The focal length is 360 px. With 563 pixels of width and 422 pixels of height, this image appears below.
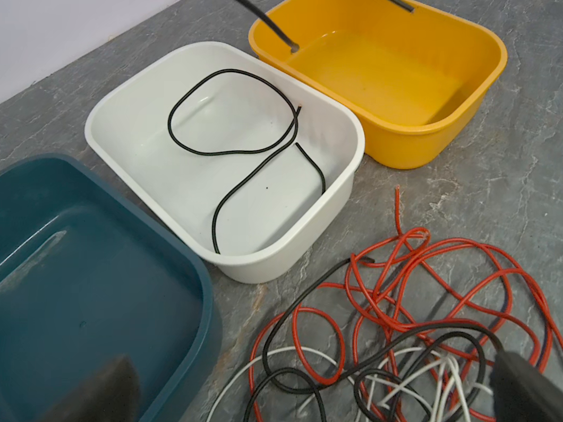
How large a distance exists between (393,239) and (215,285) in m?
0.149

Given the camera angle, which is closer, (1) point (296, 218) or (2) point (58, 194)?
(1) point (296, 218)

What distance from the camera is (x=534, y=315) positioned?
25.3cm

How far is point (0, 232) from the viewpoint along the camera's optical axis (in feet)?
1.096

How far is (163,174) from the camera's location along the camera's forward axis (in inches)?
14.60

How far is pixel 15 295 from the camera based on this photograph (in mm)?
328

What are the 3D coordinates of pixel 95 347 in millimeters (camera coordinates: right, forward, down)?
(-139, 293, 95)

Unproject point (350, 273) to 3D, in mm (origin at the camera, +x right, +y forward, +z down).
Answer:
(57, 293, 46)

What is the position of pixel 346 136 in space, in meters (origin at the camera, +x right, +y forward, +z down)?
(0.057, 0.302, -0.061)

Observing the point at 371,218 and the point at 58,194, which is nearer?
the point at 371,218

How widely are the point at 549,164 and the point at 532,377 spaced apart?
0.308 m

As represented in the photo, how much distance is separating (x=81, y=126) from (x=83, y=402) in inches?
16.95

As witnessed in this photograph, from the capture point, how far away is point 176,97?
0.398 m

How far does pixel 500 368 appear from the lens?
0.091 m

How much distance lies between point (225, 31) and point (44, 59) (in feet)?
0.868

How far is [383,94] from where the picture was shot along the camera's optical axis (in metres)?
0.384

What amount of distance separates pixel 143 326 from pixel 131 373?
208 mm

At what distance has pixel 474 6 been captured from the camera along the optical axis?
0.451m

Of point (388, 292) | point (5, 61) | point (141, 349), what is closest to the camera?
point (388, 292)

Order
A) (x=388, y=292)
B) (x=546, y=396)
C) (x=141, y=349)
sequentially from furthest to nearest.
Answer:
1. (x=141, y=349)
2. (x=388, y=292)
3. (x=546, y=396)

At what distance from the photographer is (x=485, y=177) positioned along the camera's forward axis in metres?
0.315

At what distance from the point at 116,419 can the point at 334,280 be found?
21.5cm

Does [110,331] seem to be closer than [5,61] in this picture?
Yes
